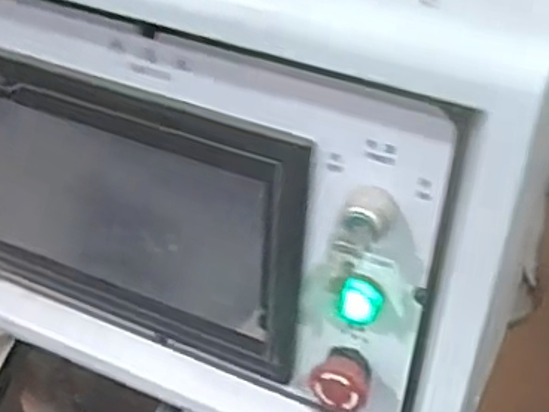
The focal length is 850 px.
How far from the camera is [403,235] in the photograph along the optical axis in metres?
0.476

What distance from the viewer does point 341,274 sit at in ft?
1.505

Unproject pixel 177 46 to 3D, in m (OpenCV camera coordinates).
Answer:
(-0.054, -0.089, 0.478)

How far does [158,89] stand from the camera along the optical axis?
0.503 meters

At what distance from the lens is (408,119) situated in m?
0.439

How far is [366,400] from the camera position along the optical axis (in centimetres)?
55.6

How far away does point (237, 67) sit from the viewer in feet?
1.547

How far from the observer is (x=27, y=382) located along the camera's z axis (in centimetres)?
134.0

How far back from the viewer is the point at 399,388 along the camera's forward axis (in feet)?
1.786

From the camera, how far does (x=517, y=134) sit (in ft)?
1.275
